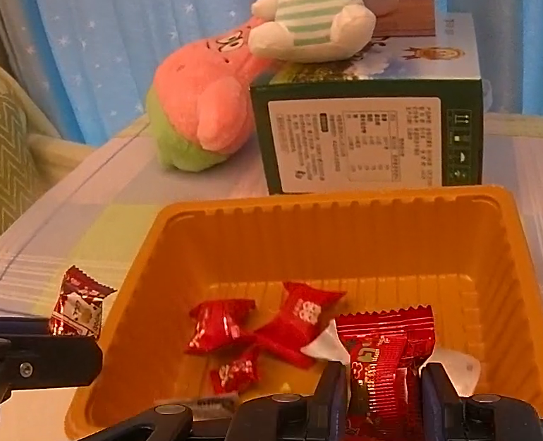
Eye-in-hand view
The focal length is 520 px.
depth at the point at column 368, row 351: 0.14 meters
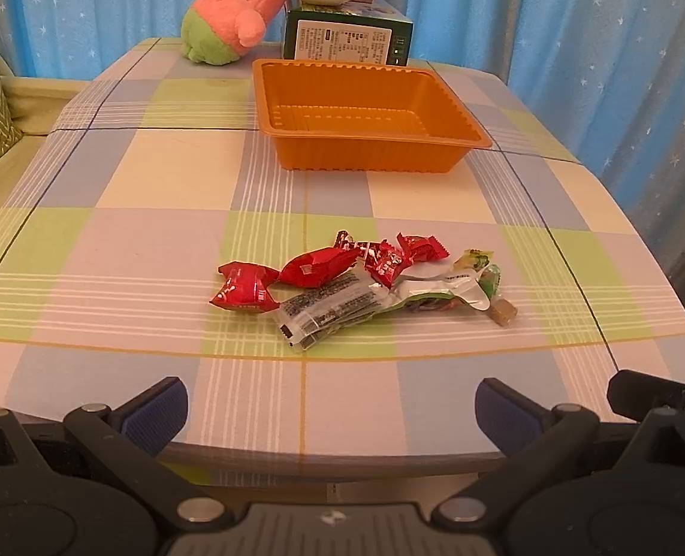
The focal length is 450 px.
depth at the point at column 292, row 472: 0.28 meters
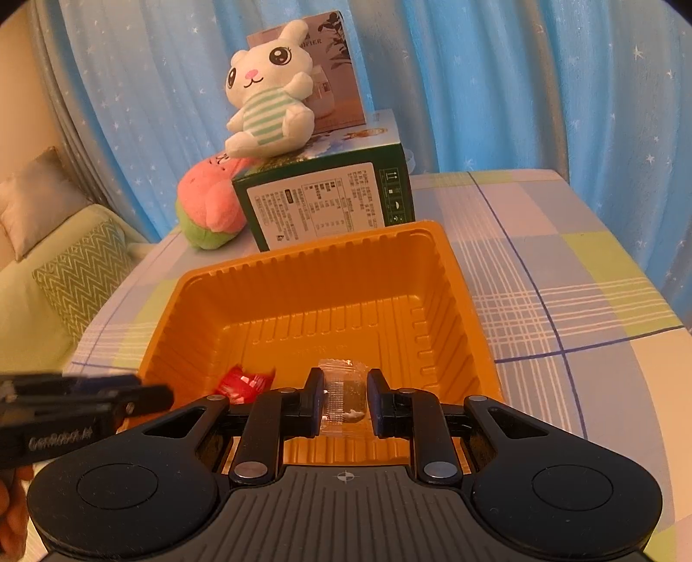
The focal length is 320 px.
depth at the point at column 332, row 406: 0.12 meters
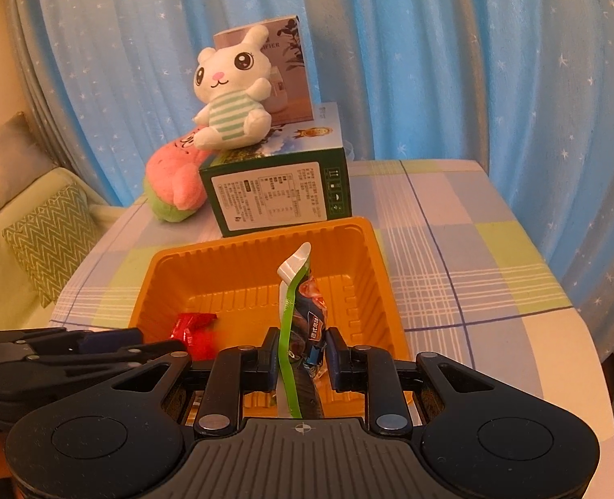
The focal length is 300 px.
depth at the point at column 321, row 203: 0.42 meters
